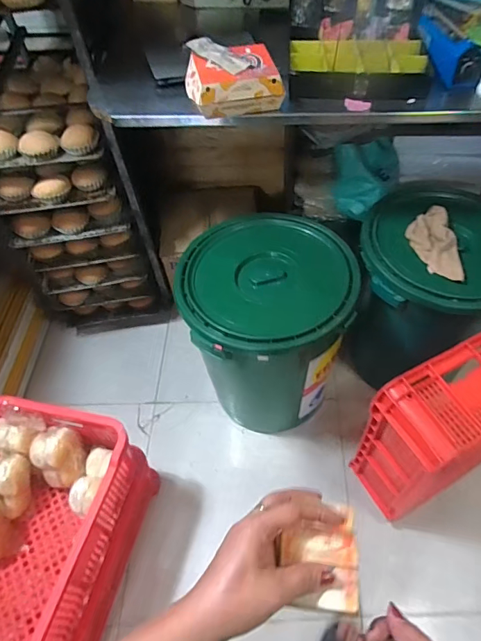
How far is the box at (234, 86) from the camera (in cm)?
86.8
